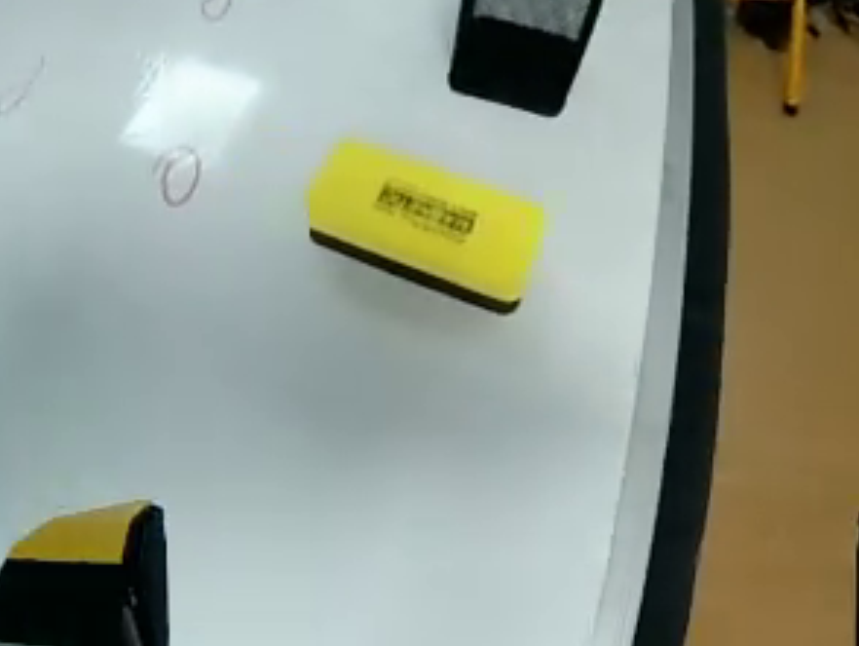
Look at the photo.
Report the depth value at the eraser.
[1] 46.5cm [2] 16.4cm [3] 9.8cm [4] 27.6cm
[4] 27.6cm
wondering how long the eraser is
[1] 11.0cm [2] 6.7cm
[1] 11.0cm
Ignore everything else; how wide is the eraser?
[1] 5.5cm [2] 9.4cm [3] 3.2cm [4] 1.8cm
[1] 5.5cm
